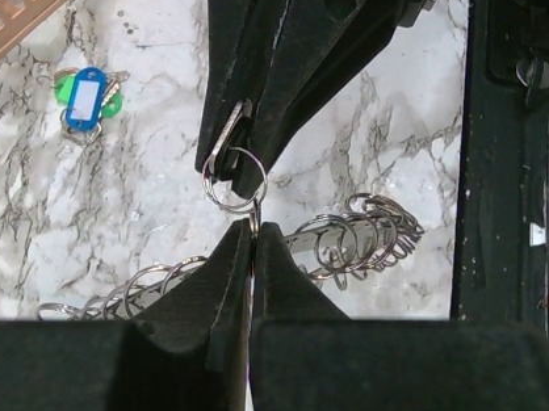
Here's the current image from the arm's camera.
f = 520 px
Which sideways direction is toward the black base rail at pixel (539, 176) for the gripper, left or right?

Right

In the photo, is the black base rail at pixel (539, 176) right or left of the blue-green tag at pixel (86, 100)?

Right

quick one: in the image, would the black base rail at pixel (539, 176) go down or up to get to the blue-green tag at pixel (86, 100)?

Up

